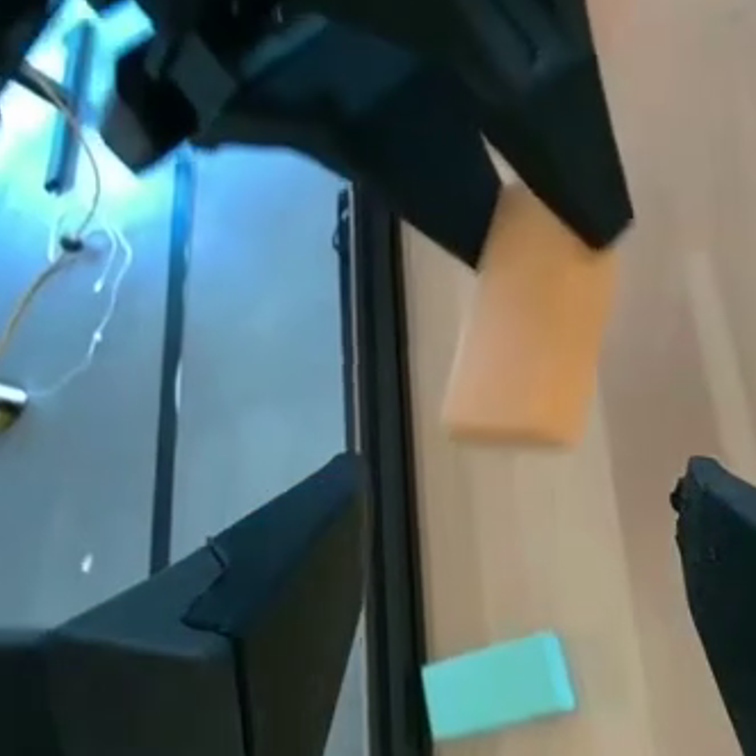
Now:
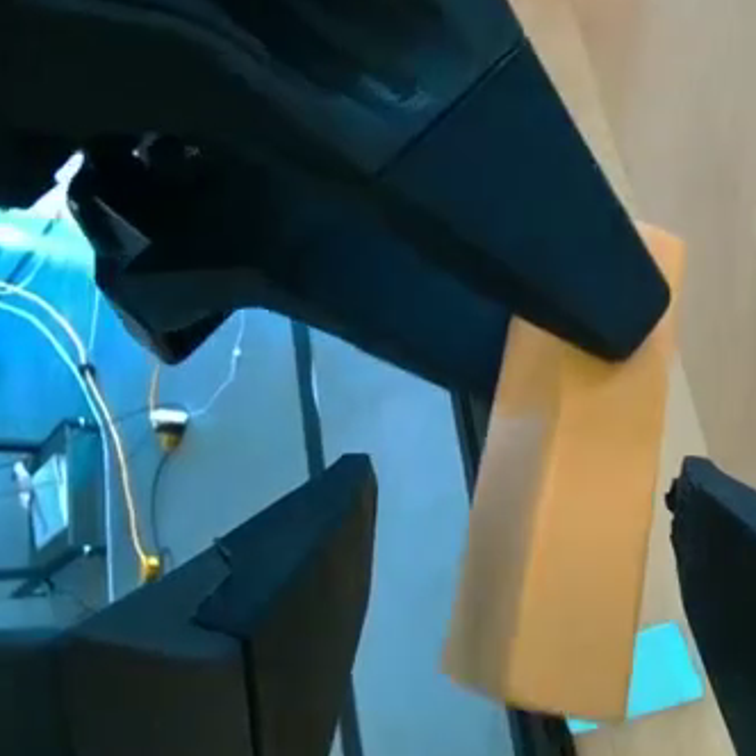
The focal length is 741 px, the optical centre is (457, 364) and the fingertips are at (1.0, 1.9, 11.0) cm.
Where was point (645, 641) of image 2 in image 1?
[523, 648]
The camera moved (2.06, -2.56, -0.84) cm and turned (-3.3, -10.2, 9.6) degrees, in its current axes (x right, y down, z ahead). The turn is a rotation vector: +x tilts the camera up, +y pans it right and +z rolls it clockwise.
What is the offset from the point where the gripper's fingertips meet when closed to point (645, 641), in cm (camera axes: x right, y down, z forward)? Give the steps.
In image 1: (523, 648)
Lens distortion: small
Without the rotation = (523, 648) rotated by (3.3, 10.2, -9.6) degrees = (701, 584)
Disparity in y = 584 - 641 = -57 px
Pixels from centre = 584 - 364 = 220 px
Depth = (focal length × move down - pixels from centre × move ahead) / disparity = (741 × (-2.56) - 220 × (-0.84)) / (-57) = (-1896.96 - (-184.8)) / (-57) = -1712.16 / (-57) = 30.0 cm
Right of the camera = (x - centre x) × depth / focal length = (645 - 457) × 30.0 / 741 = 7.6 cm
Down from the camera = (y - centre y) × depth / focal length = (641 - 364) × 30.0 / 741 = 11.2 cm
From the fingertips = (right, down, depth) - fingertips = (7.6, 11.2, 30.0) - (1.0, 1.9, 11.0) = (6.6, 9.3, 19.0) cm
Would the fingertips close on that exact spot? no
